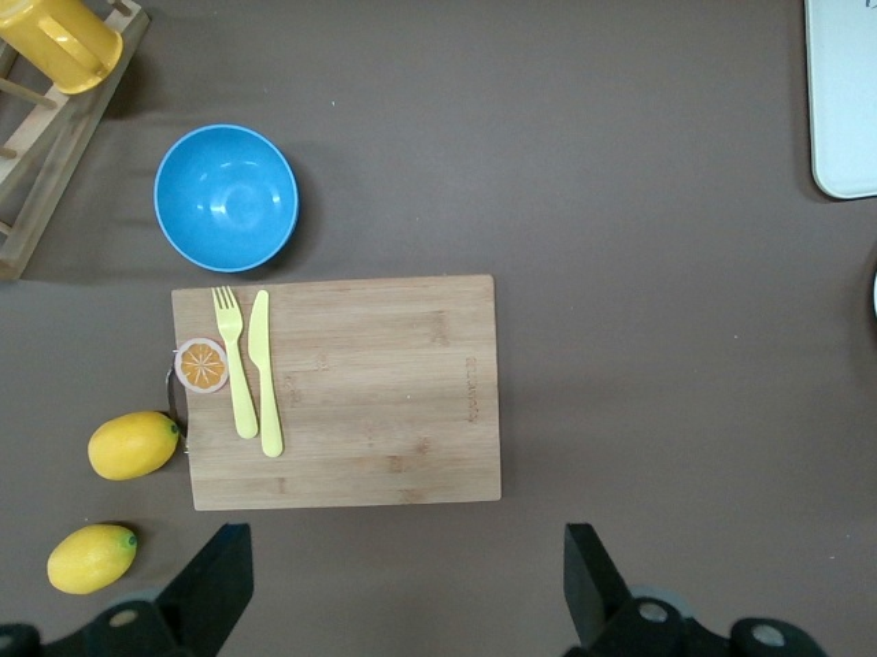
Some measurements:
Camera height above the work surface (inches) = 21.8
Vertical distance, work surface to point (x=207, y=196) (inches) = 0.8
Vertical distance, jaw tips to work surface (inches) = 15.6
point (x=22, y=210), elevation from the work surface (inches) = 0.9
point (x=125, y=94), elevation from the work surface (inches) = 0.0
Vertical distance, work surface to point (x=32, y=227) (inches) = 0.8
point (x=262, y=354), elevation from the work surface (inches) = 0.7
